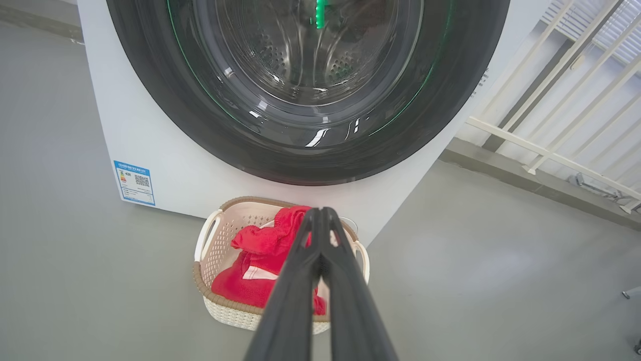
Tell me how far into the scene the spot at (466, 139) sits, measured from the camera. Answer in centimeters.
144.5
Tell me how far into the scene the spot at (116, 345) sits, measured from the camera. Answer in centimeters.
37.3
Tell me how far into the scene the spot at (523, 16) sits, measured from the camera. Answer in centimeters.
30.7
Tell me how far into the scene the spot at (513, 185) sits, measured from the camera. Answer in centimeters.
130.1
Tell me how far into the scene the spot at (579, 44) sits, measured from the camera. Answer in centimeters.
102.6
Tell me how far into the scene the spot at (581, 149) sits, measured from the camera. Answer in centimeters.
129.5
